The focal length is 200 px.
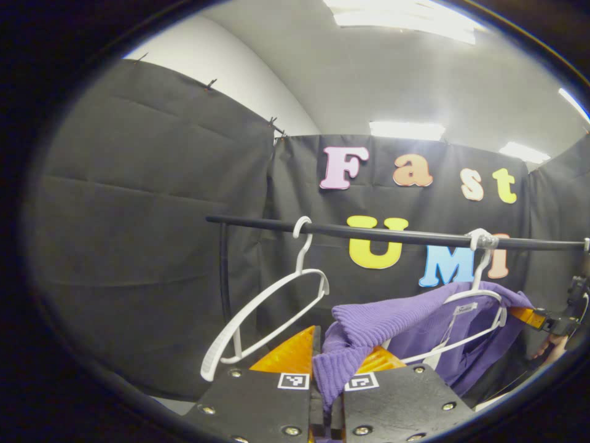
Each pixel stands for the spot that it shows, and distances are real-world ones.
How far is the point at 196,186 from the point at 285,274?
692 millimetres

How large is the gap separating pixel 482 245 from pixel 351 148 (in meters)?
1.131

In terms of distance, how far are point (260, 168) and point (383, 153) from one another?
2.599 feet

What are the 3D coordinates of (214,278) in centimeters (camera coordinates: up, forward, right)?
(-30.5, 85.7, -39.4)

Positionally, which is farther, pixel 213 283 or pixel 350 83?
pixel 350 83

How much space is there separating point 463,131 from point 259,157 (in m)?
2.963

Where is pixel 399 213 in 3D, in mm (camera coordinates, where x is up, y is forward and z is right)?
(54, 976, 574)

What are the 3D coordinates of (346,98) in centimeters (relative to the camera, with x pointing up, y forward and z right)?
(187.5, 207.9, 62.5)

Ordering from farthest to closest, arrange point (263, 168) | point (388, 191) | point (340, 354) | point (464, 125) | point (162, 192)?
1. point (464, 125)
2. point (263, 168)
3. point (388, 191)
4. point (162, 192)
5. point (340, 354)

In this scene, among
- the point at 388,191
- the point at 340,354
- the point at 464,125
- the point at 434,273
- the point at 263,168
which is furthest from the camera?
the point at 464,125

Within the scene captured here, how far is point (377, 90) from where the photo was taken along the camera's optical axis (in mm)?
1766

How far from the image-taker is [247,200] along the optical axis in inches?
43.12

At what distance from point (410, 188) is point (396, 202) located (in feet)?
0.443

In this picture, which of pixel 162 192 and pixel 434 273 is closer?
pixel 162 192

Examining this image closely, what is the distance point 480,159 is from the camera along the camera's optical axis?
763 millimetres

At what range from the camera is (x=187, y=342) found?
2.152 feet

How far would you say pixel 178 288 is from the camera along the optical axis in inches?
27.16

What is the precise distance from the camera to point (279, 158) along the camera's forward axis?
1.258m

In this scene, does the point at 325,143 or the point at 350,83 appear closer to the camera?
the point at 325,143

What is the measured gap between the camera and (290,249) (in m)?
1.064

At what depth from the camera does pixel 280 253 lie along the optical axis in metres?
1.069

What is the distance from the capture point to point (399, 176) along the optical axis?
101.3 centimetres

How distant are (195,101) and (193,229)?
30.86 inches
